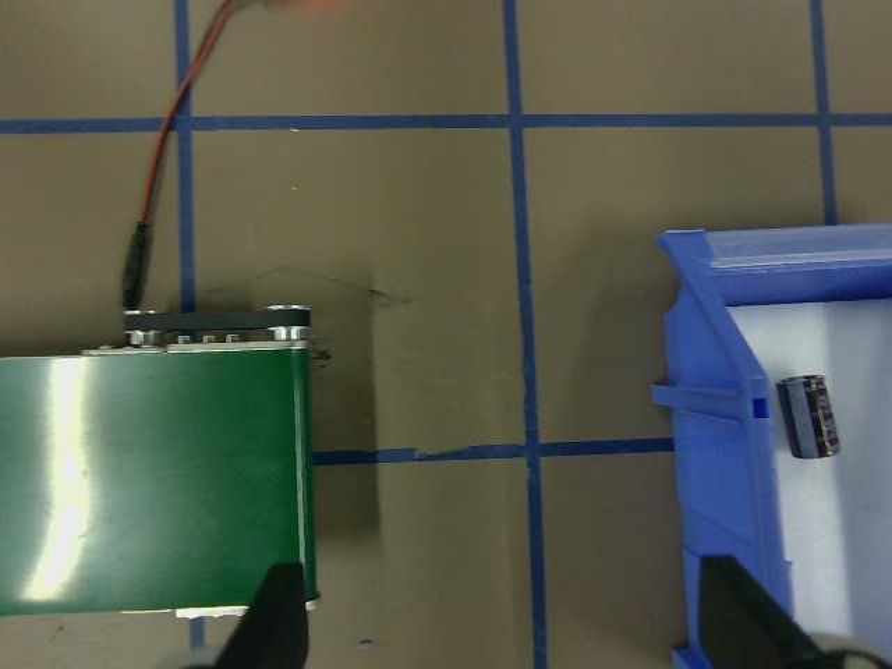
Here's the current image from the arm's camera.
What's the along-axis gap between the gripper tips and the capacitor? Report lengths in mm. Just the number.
290
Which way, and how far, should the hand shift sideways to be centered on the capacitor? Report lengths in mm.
right by 238
